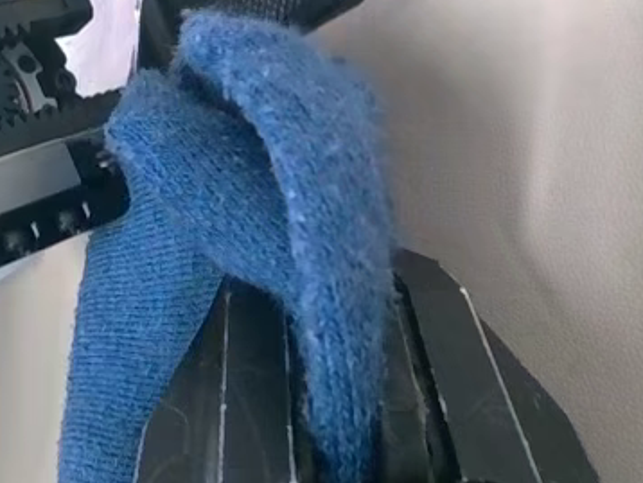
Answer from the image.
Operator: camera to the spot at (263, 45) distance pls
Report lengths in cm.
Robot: ~7.2 centimetres.
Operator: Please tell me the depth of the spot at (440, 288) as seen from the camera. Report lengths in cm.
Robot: ~7.6 centimetres.
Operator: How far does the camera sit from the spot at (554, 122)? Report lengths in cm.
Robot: ~9.9 centimetres.
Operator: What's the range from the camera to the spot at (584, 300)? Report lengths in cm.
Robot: ~9.5 centimetres.
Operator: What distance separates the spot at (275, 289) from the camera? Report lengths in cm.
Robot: ~7.2 centimetres.
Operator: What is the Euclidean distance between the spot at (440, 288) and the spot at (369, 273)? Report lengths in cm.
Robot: ~1.2 centimetres.
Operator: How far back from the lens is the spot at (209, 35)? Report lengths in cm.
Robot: ~7.3 centimetres.
